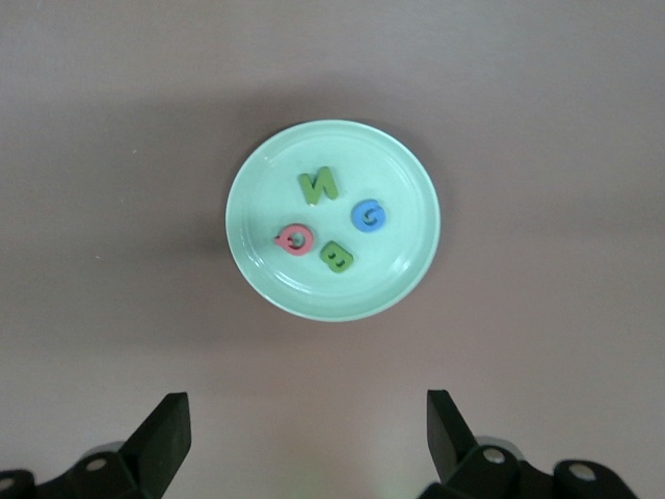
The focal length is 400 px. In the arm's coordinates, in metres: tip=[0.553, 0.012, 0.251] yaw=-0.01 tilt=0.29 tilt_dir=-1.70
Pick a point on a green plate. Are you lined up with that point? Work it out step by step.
Green plate: pixel (411, 266)
Spot straight below the gripper: (329, 212)
Offset right in the picture ≈ 0.082 m
Offset up in the picture ≈ -0.052 m
Picture right, in the arm's axes = (cos(yaw), sin(yaw)) = (cos(-0.01), sin(-0.01)) = (1.000, -0.010)
Picture up, in the arm's axes = (-sin(yaw), cos(yaw)) = (0.010, 1.000)
Move = offset right × picture right + offset up × picture up = 0.082 × (1.000, -0.010) + (-0.052) × (0.010, 1.000) = (0.081, -0.053) m
Goal = tip + move = (0.553, 0.012) + (0.081, -0.053) = (0.634, -0.041) m
Distance to move = √(0.081² + (-0.053)²) = 0.097 m
Lined up (within 0.02 m)? 0.097 ≥ 0.02, so no
